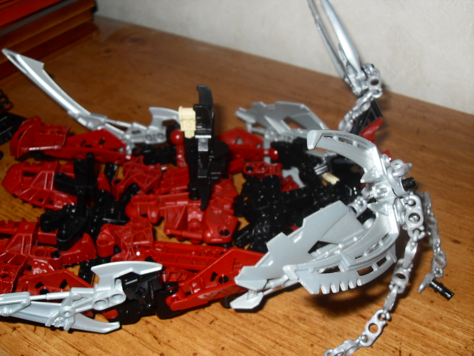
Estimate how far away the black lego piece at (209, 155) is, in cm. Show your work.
Endpoints: (198, 85), (209, 200)
Real span ≈ 6.0 cm
Apparent span = √((209 − 198)² + (200 − 85)²) = 116 px
Focal length ≈ 510 px
Distance from the camera = focal length × real span / apparent span = 510 × 6.0 / 116 = 26.4 cm
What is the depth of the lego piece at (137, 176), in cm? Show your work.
Endpoints: (111, 183), (161, 171)
Real span ≈ 3.2 cm
Apparent span = √((161 − 111)² + (183 − 171)²) = 51 px
Distance from the camera = focal length × real span / apparent span = 510 × 3.2 / 51 = 32.0 cm
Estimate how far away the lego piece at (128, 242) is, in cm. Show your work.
Endpoints: (96, 240), (153, 240)
Real span ≈ 3.2 cm
Apparent span = 153 − 96 = 57 px
Distance from the camera = focal length × real span / apparent span = 510 × 3.2 / 57 = 28.6 cm
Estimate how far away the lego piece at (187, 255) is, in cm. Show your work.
Endpoints: (135, 248), (220, 256)
Real span ≈ 4.5 cm
Apparent span = √((220 − 135)² + (256 − 248)²) = 85 px
Distance from the camera = focal length × real span / apparent span = 510 × 4.5 / 85 = 27.0 cm
